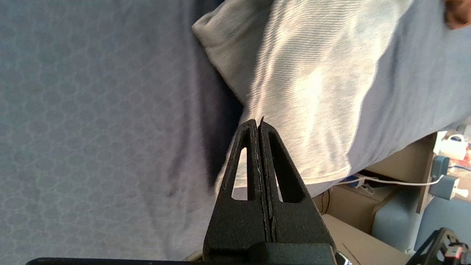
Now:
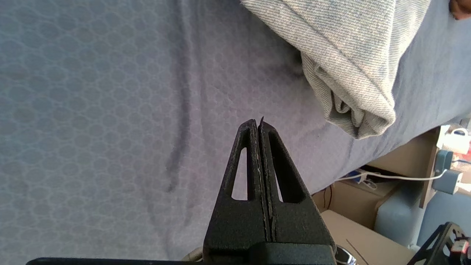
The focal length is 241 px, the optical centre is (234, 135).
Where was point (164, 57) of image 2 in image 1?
[167, 71]
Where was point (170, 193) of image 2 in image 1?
[171, 198]
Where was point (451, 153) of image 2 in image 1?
[448, 159]
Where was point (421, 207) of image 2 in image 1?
[418, 212]
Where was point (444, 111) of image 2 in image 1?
[440, 118]
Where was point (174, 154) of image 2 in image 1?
[175, 162]
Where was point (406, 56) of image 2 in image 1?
[400, 64]
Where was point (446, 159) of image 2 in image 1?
[443, 165]
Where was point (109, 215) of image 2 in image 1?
[113, 219]
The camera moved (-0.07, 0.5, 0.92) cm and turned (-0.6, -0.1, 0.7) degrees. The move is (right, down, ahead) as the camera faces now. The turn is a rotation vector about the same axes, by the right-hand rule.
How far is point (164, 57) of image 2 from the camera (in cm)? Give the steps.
Same point in image 1: (167, 71)
Lens distortion: small
With the camera's turn undone = (167, 71) rotated by (0.6, 0.1, -0.7) degrees = (166, 69)
Disparity in y = 69 - 57 = 12 px
Pixels from centre = 69 - 135 = -66 px
Depth = (focal length * move down - pixels from centre * move ahead) / disparity = (241 * 0.5 - (-66) * 0.92) / 12 = (120.5 - (-60.72)) / 12 = 181.22 / 12 = 15.1 cm
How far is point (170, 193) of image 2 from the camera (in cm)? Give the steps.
Same point in image 1: (171, 198)
Lens distortion: small
With the camera's turn undone = (171, 198) rotated by (0.6, 0.1, -0.7) degrees = (172, 196)
Disparity in y = 196 - 193 = 3 px, too small to triangulate
Depth ~ 17.3 cm
